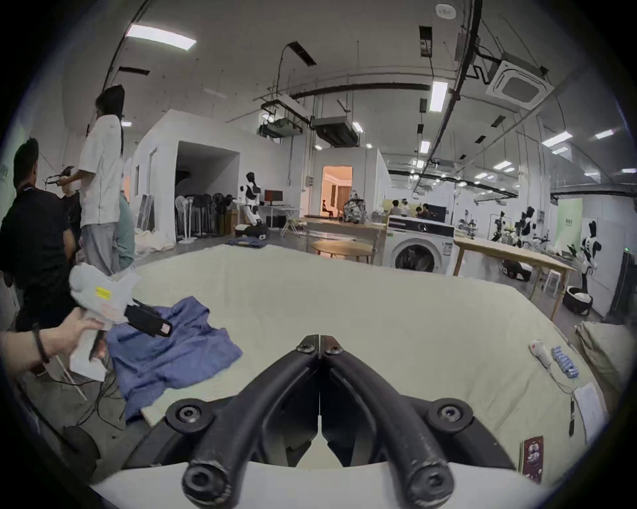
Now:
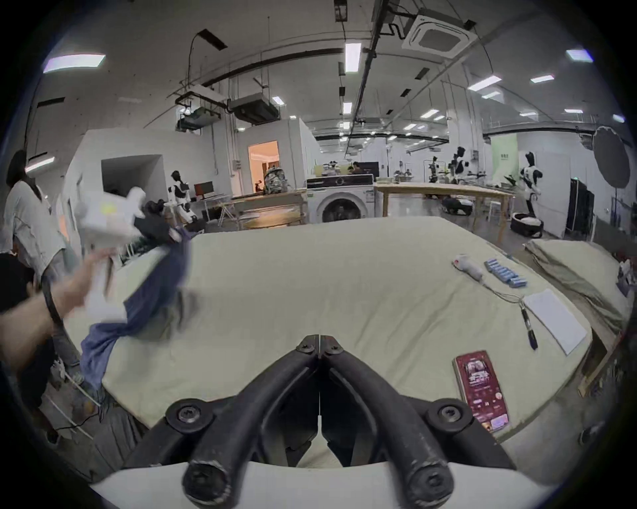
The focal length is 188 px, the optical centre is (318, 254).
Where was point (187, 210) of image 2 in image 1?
[254, 212]
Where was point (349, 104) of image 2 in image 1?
[427, 144]
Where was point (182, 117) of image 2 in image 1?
[265, 123]
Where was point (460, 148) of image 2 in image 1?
[530, 208]
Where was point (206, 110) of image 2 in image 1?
[289, 121]
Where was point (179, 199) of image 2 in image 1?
[248, 200]
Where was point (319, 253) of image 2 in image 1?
[411, 310]
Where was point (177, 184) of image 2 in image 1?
[250, 185]
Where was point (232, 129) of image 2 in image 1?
[311, 145]
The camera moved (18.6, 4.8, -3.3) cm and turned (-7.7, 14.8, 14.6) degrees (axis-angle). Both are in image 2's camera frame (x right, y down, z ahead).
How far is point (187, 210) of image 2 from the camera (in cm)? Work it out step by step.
Match in image 1: (254, 212)
Lens distortion: too large to triangulate
Depth ≈ 338.7 cm
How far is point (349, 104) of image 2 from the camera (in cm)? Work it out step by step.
Match in image 1: (427, 144)
Lens distortion: too large to triangulate
Depth ≈ 530.4 cm
